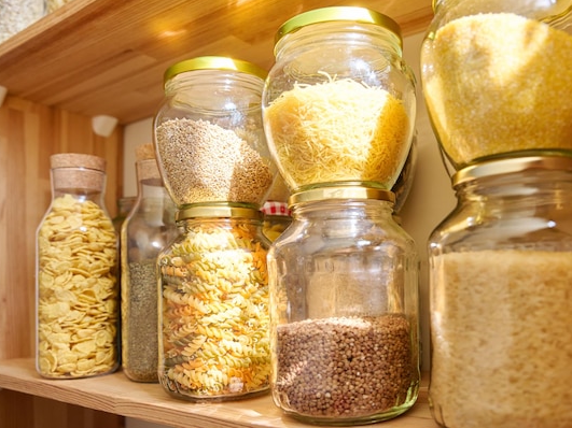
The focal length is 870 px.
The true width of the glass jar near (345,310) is 10.3 cm.
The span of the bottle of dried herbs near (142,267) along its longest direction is 21.8 cm.
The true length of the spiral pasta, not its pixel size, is 13.5 cm.
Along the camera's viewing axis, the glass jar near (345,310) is 61.3 cm out.
